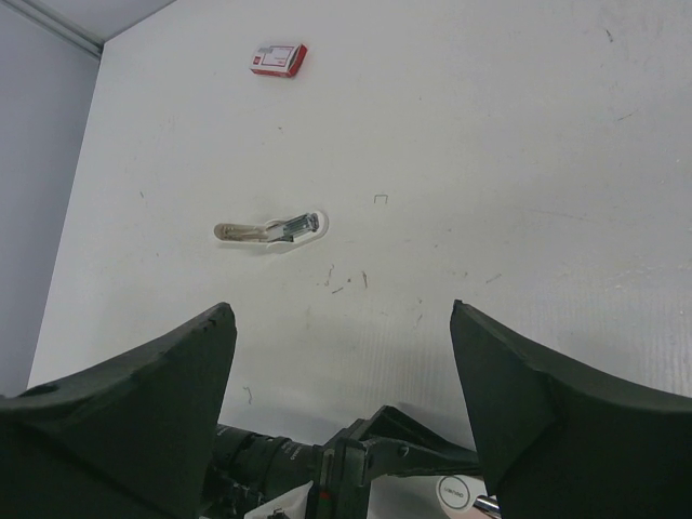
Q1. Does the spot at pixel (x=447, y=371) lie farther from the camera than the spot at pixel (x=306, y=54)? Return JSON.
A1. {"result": false}

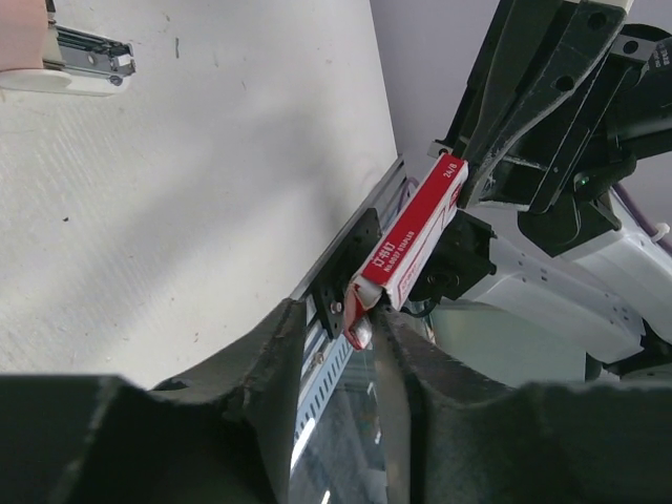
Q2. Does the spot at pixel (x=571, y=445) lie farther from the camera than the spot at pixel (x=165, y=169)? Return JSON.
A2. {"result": false}

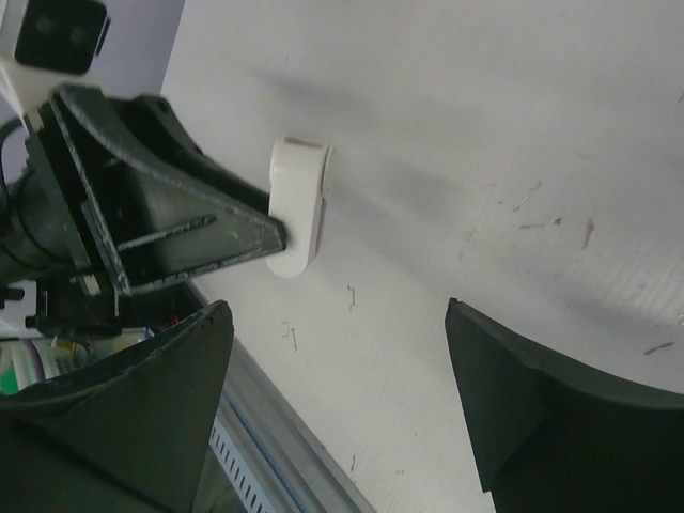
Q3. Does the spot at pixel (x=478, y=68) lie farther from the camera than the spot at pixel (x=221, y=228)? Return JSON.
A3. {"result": true}

